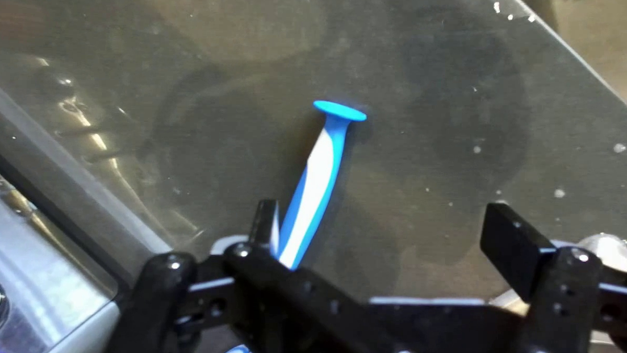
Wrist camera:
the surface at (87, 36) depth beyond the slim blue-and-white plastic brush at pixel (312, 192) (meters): 0.036
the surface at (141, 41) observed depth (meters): 0.247
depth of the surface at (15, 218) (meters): 0.268
